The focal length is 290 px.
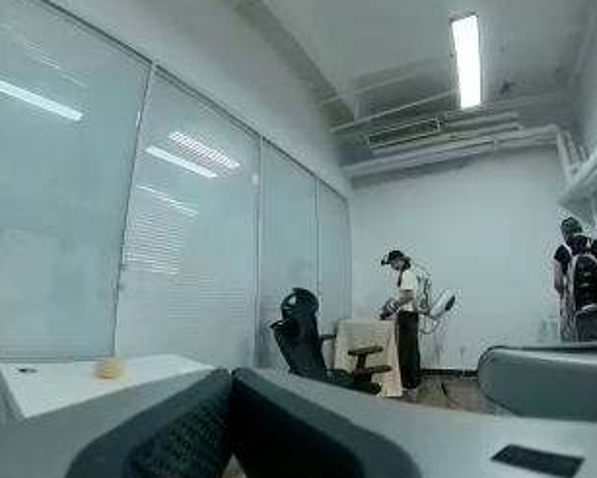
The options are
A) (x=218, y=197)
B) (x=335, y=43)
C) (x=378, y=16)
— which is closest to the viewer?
(x=218, y=197)

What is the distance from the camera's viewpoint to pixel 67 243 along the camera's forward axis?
94.7cm

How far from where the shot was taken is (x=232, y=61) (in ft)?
6.789

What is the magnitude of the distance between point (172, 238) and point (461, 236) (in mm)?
3568

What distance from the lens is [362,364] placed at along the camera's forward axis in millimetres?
1840

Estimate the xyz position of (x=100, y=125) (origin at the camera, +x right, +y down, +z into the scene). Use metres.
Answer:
(-0.904, -0.535, 1.089)

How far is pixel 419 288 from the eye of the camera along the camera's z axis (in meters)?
3.235

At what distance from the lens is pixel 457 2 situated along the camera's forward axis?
6.841ft

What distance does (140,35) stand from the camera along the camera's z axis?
4.254ft

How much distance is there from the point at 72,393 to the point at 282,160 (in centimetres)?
239.2

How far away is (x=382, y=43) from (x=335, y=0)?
0.719 meters

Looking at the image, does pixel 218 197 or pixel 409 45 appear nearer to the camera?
pixel 218 197

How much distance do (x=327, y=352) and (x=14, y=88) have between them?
11.400 ft

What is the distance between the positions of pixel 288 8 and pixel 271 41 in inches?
22.31

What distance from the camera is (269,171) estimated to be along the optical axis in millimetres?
2401

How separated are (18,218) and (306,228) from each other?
2.416 m

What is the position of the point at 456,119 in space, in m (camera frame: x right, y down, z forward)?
(2.013, -1.429, 3.425)

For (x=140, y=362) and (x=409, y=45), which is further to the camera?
(x=409, y=45)

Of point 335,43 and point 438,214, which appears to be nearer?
point 335,43

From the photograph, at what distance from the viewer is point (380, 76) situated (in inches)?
123.07

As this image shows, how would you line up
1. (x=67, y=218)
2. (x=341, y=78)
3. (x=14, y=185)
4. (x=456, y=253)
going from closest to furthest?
1. (x=14, y=185)
2. (x=67, y=218)
3. (x=341, y=78)
4. (x=456, y=253)

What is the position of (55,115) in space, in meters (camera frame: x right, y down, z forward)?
(-1.005, -0.527, 0.893)

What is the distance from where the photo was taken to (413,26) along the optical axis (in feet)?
7.832
